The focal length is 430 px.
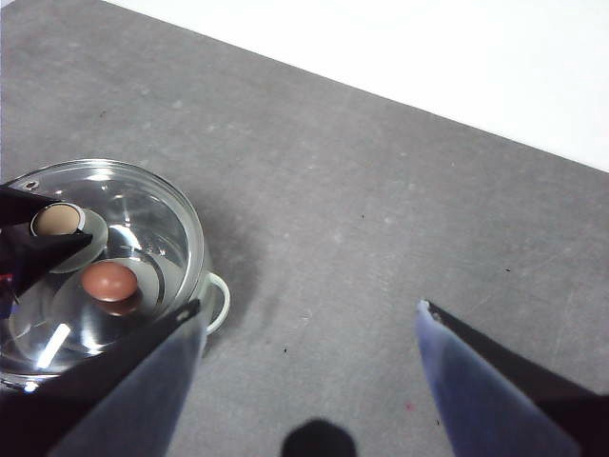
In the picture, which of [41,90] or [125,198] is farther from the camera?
[41,90]

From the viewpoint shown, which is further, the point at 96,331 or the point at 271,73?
the point at 271,73

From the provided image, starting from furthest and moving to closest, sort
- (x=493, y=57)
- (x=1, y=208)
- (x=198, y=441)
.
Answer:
(x=493, y=57) > (x=198, y=441) > (x=1, y=208)

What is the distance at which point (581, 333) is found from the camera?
577 millimetres

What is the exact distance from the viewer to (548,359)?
0.552 metres

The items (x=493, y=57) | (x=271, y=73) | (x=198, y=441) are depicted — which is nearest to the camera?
(x=198, y=441)

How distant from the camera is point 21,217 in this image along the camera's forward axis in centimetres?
36.7

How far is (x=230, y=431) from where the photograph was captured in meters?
0.466

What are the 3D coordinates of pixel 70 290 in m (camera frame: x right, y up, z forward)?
(-0.276, -0.073, 0.493)

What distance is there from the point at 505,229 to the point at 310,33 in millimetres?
472

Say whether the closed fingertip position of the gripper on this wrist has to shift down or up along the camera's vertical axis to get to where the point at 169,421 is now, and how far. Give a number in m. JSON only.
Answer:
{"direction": "down", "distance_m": 0.021}

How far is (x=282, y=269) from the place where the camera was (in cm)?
58.1

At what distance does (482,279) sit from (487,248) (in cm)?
5.6

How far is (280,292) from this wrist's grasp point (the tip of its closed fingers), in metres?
0.434

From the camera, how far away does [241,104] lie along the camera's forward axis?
75.1 cm

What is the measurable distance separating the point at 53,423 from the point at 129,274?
0.422 m

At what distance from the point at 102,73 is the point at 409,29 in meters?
0.529

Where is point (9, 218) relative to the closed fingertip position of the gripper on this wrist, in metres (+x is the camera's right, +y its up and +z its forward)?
(-0.253, 0.033, 0.226)

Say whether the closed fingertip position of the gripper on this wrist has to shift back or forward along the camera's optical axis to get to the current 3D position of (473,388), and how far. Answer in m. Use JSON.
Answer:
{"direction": "back", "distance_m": 0.037}

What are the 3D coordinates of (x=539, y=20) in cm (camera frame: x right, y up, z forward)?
(32.5, 29.7, 61.7)

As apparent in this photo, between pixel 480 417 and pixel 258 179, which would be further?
pixel 258 179

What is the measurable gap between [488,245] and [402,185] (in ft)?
0.517

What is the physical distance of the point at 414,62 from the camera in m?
0.737

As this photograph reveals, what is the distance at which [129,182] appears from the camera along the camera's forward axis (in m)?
0.468

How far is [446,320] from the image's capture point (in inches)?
4.45

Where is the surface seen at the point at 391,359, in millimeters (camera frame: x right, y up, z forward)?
(98, -163, 530)

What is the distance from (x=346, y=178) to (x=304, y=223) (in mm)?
114
